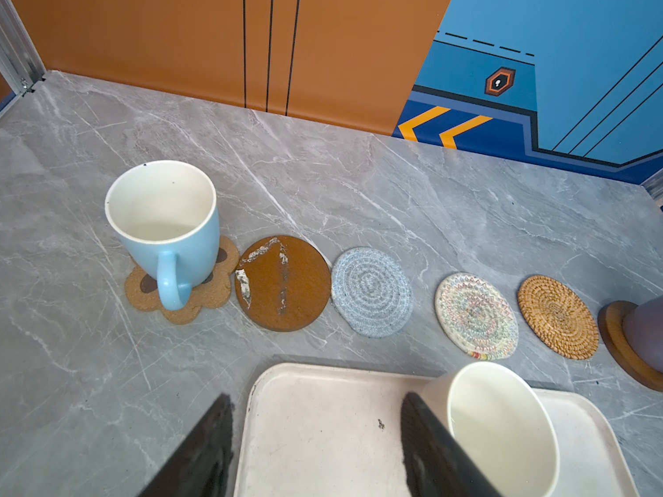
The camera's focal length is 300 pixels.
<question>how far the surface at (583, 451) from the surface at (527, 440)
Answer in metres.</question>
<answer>0.158m.</answer>
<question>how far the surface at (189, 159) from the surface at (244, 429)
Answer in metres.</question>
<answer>0.328m.</answer>
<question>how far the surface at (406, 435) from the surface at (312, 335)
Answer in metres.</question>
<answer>0.238m.</answer>
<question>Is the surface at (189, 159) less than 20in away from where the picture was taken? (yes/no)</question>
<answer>Yes.</answer>
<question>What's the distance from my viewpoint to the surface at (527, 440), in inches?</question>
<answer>9.2in.</answer>
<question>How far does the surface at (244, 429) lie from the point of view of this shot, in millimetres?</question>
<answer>255mm.</answer>
